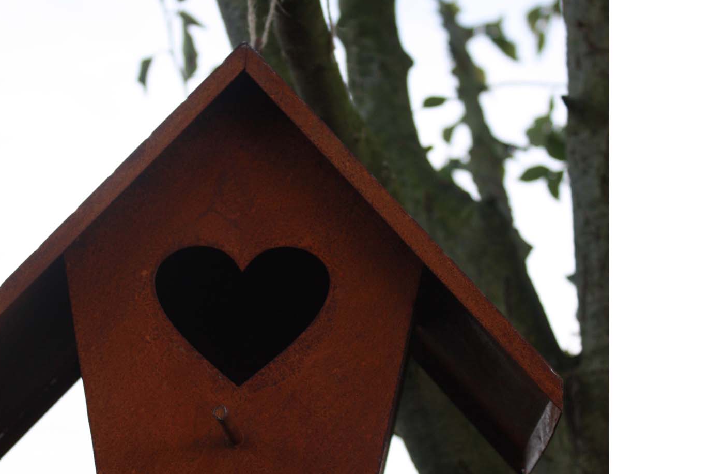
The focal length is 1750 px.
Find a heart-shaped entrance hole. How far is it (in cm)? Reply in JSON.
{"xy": [241, 302], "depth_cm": 75.0}
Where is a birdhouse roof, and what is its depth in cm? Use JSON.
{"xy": [43, 330], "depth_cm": 67.6}
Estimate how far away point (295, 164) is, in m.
0.640
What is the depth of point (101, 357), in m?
0.629
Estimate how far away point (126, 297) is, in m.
0.634
